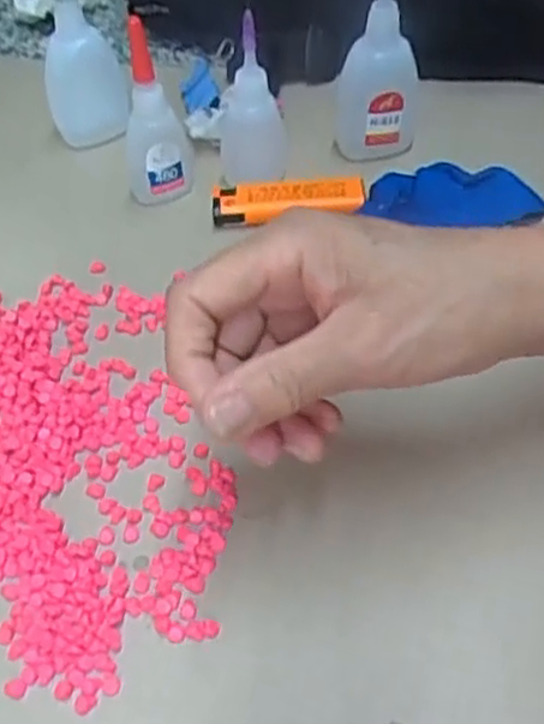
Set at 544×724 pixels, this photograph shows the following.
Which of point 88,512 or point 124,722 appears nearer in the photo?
point 124,722

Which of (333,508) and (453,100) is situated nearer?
(333,508)

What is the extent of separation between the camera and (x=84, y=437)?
1.142 ft

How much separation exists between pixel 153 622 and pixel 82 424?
0.097m

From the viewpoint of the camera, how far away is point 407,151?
48.3 centimetres

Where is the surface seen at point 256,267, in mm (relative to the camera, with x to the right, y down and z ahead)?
(-5, -30, 261)

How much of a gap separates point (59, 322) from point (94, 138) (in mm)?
152

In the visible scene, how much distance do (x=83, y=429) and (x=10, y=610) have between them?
0.085 meters

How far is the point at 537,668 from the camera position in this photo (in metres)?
0.280

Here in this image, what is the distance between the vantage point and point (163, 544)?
316 millimetres

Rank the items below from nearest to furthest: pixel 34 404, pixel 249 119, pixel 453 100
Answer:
1. pixel 34 404
2. pixel 249 119
3. pixel 453 100

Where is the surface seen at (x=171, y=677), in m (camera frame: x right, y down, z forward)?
(-0.036, 0.113, 0.282)

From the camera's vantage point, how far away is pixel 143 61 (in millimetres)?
414

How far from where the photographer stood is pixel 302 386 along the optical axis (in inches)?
10.03

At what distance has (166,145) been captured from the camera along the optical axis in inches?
17.35

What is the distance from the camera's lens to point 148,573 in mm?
307

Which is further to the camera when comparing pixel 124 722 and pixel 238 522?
pixel 238 522

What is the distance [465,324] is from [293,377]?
5.6cm

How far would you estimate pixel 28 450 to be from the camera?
340 mm

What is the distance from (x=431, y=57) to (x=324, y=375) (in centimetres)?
33.6

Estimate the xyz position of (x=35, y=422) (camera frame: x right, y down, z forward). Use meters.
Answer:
(-0.104, 0.026, 0.349)

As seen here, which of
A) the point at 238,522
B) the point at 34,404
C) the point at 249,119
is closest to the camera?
the point at 238,522
